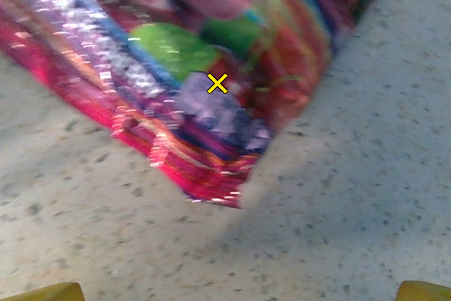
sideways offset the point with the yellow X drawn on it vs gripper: left by 0.006 m
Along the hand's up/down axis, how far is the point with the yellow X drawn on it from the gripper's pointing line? up by 0.058 m
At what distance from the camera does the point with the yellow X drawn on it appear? ~0.087 m
